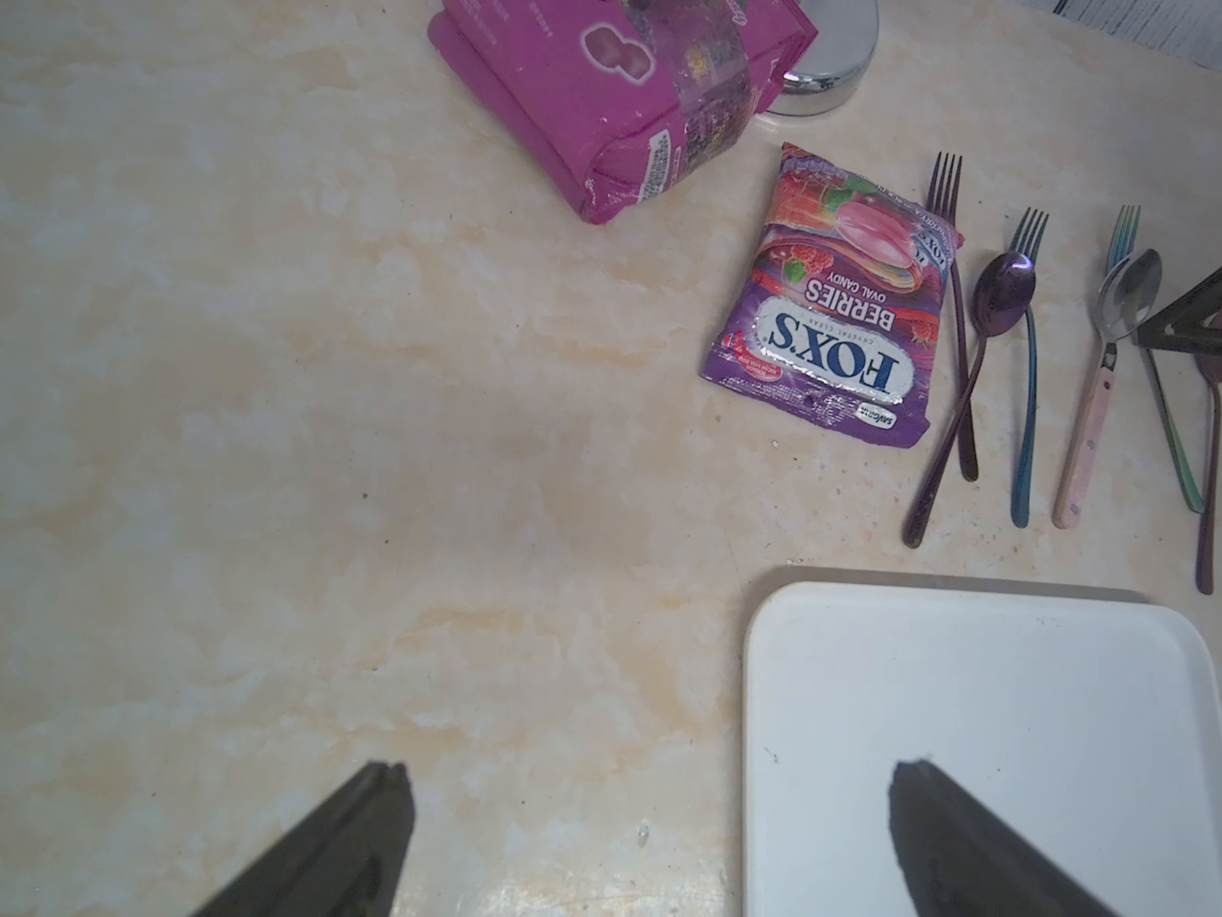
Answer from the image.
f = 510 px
If the pink handle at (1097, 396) and the purple snack packet at (826, 341) were swept leftward together in the camera's view, which of the purple snack packet at (826, 341) or the pink handle would be at the back, liable to be bumped from behind?
the pink handle
If this photo were flipped left-to-right, would the purple snack packet at (826, 341) be to the right or left of the pink handle?
right
